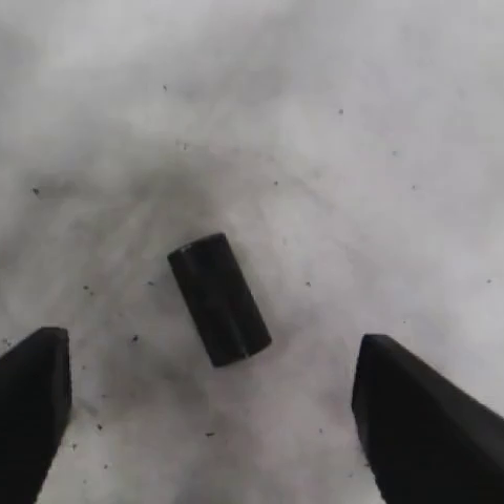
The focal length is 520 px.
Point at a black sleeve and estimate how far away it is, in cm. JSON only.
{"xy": [219, 300], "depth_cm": 13.9}
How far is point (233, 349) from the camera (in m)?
0.14
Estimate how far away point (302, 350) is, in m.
0.15
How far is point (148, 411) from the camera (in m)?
0.14
